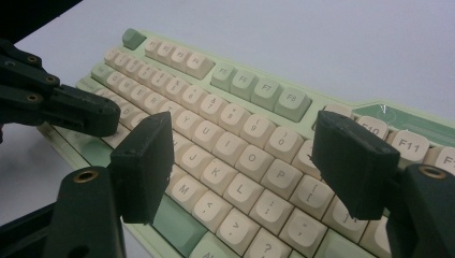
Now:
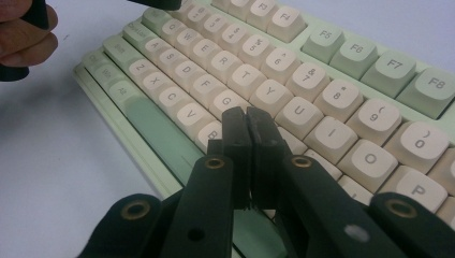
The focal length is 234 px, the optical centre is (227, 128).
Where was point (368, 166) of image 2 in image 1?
[250, 163]
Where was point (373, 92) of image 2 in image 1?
[258, 109]
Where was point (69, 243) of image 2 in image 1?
out of view
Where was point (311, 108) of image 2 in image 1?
[214, 127]
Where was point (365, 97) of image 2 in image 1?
[253, 113]
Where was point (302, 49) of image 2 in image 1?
[211, 83]
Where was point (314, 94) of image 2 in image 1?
[217, 116]
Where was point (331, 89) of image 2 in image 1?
[226, 112]
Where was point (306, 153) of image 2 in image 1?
[211, 161]
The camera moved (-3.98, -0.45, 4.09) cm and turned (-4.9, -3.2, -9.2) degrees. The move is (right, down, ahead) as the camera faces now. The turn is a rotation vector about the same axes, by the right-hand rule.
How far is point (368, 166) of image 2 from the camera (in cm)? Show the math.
Same point in image 1: (250, 163)
Lens distortion: small
With the camera's turn undone = (250, 163) rotated by (4.9, 3.2, 9.2) degrees = (259, 147)
Disparity in x = 259 - 368 = -109 px
Pixels from centre = 259 - 227 = 32 px
Depth = (focal length * move right - pixels from centre * move ahead) / disparity = (234 * (-3.98) - 32 * 4.09) / (-109) = (-931.32 - 130.88) / (-109) = -1062.2 / (-109) = 9.7 cm
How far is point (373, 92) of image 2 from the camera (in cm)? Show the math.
Same point in image 1: (258, 109)
Lens distortion: small
With the camera's turn undone = (258, 109) rotated by (4.9, 3.2, 9.2) degrees = (276, 95)
Disparity in x = 276 - 373 = -97 px
Pixels from centre = 276 - 227 = 49 px
Depth = (focal length * move right - pixels from centre * move ahead) / disparity = (234 * (-3.98) - 49 * 4.09) / (-97) = (-931.32 - 200.41) / (-97) = -1131.73 / (-97) = 11.7 cm
